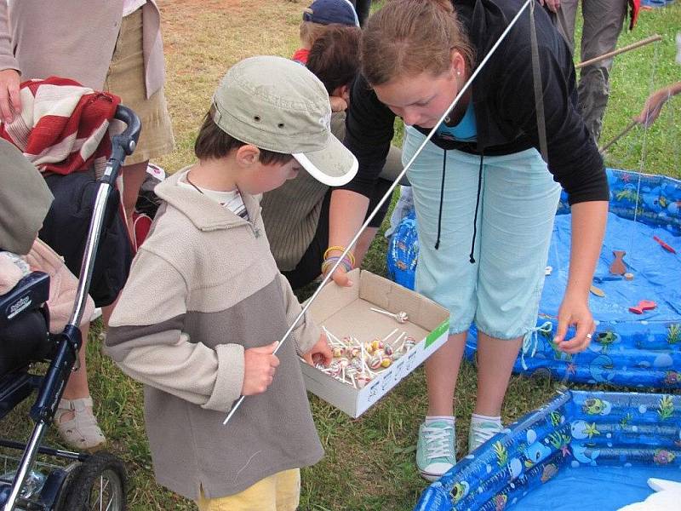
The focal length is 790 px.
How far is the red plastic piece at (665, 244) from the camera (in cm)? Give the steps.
Edges: (653, 236), (675, 253)
Physical size ~ 12.9 cm
Size in pixels = sqrt((675 - 653)**2 + (253 - 236)**2) = 28 px
Depth = focal length * physical size / size in pixels = 790 * 12.9 / 28 = 364.0 cm
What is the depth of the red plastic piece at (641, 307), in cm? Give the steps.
Edges: (629, 311), (655, 302)
Physical size ~ 11.1 cm
Size in pixels = sqrt((655 - 629)**2 + (311 - 302)**2) = 28 px
Depth = focal length * physical size / size in pixels = 790 * 11.1 / 28 = 313.2 cm
